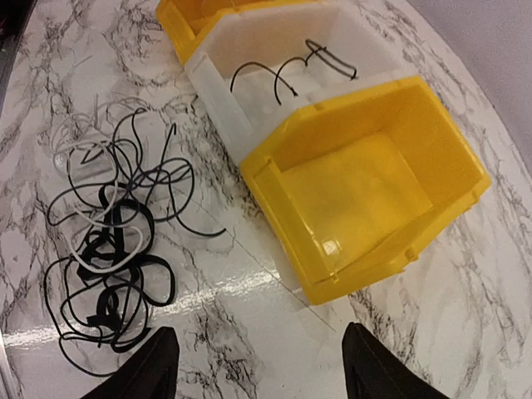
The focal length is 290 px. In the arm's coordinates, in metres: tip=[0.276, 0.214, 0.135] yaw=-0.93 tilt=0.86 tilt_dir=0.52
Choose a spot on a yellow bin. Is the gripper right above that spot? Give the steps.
Yellow bin: pixel (357, 182)
Spot straight below the gripper: (239, 325)
Gap right in the image ≈ 0.108 m
Gap up in the image ≈ 0.123 m
Image right, in the arm's axes = (cos(yaw), sin(yaw)) = (cos(-0.93), sin(-0.93)) = (0.598, -0.802)
Image up, in the arm's axes = (-sin(yaw), cos(yaw)) = (0.802, 0.598)
Move = gap right × image right + gap up × image up = 0.108 × (0.598, -0.802) + 0.123 × (0.802, 0.598) = (0.163, -0.013) m
Target = tip + move = (0.276, 0.214) + (0.163, -0.013) = (0.439, 0.201) m
Distance to move = √(0.163² + (-0.013)²) = 0.164 m
Lined up (within 0.02 m)? 0.164 ≥ 0.02, so no
